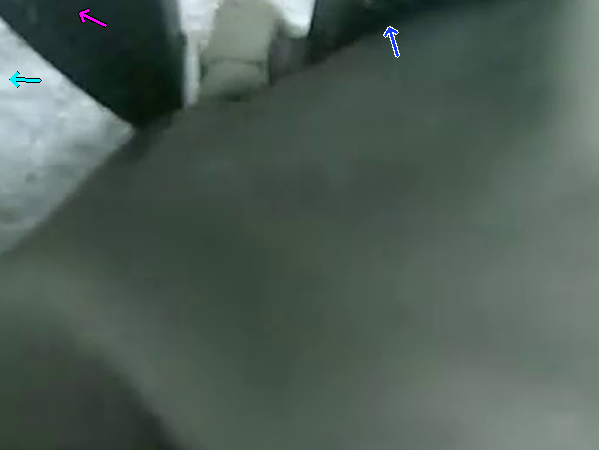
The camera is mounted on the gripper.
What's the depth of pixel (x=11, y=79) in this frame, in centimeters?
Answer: Approximately 12.7 cm
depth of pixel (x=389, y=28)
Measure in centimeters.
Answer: Approximately 10.4 cm
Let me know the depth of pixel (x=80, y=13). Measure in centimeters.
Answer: Approximately 9.4 cm
